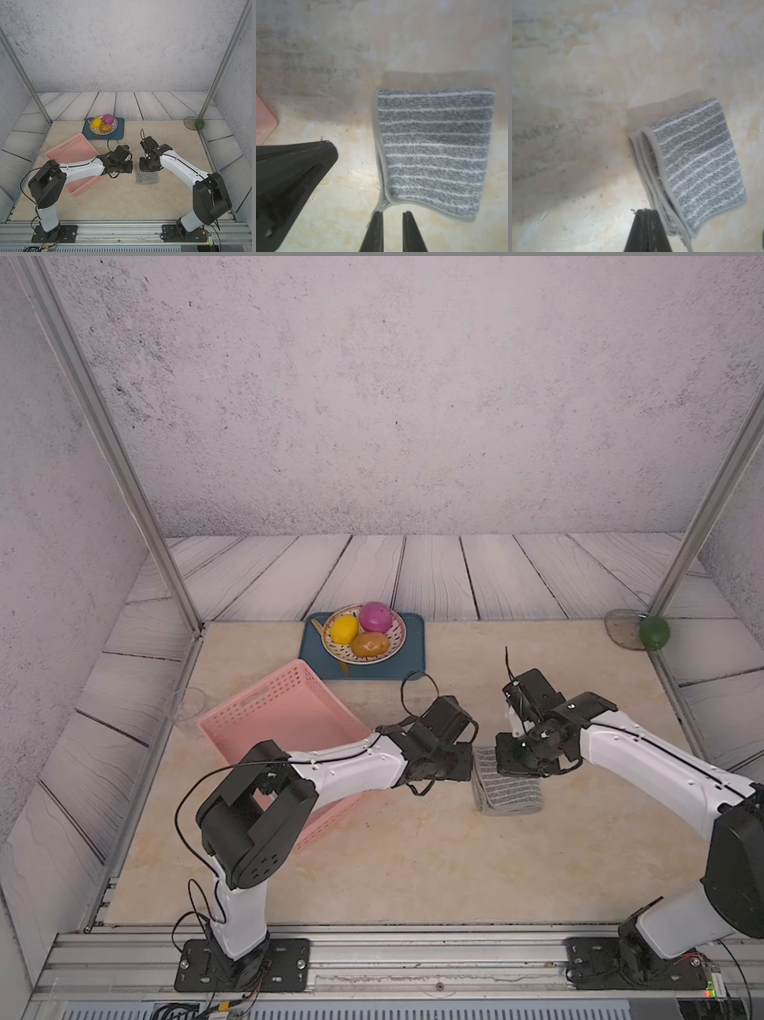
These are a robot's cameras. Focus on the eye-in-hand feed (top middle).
Planning a pinch grasp on the dishcloth @ (434, 150): how wide is it? Answer in m. Return JSON. Answer: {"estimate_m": 0.124}
distance from camera to the dishcloth @ (434, 150)? Answer in m. Return JSON. Answer: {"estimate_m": 0.155}
